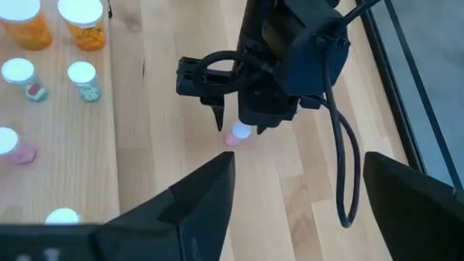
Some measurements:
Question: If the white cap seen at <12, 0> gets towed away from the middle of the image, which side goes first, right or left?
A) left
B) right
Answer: A

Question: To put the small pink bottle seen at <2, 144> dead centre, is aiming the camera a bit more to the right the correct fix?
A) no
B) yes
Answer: A

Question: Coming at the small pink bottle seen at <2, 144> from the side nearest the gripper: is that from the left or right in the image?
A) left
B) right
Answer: B

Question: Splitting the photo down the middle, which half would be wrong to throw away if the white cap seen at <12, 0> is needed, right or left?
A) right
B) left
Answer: B

